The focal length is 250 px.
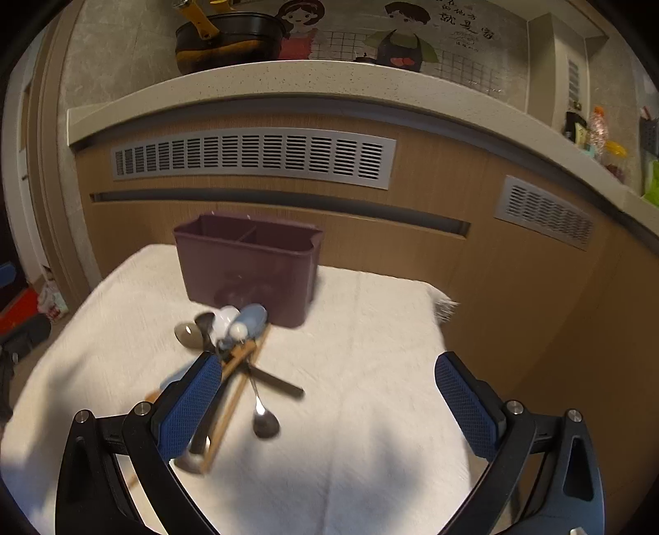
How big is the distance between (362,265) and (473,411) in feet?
1.221

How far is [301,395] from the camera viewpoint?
0.233m

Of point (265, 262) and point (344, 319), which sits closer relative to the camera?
point (265, 262)

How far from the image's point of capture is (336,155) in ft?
1.123

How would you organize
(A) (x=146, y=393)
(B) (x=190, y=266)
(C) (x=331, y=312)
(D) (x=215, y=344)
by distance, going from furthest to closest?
(C) (x=331, y=312)
(B) (x=190, y=266)
(D) (x=215, y=344)
(A) (x=146, y=393)

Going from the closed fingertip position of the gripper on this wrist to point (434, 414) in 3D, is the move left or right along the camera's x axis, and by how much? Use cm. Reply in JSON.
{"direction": "right", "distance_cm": 10.9}

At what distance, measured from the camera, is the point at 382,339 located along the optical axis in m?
0.308

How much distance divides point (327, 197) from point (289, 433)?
12.99 inches

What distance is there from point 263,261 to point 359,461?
21.9 centimetres

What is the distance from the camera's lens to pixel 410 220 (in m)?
0.392

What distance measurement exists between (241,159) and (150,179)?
21.7 cm

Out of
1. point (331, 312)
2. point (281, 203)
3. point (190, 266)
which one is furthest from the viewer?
point (281, 203)

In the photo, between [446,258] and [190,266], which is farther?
[446,258]

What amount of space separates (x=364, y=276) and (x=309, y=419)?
0.869 feet

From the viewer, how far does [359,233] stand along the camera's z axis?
406 mm

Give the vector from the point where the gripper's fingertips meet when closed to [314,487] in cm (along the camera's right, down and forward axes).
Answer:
(-1.3, 13.3, 2.5)

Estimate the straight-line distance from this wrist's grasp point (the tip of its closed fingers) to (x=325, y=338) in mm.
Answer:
176

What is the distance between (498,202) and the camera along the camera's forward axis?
33.7 cm

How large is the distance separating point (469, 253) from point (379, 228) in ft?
0.556

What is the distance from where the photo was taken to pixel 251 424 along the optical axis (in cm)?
19.9

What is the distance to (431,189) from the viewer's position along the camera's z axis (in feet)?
1.143

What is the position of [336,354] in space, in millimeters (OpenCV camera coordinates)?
(9, 86, 282)

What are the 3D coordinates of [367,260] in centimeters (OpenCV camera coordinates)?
(6.6, -3.2, 42.9)

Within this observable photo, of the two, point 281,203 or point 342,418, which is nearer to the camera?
point 342,418

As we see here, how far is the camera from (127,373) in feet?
0.679

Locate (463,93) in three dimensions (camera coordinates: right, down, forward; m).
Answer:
(0.184, -0.254, 0.239)

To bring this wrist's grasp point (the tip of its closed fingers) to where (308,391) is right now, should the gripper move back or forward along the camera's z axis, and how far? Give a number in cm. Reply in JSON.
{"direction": "forward", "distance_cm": 10.9}
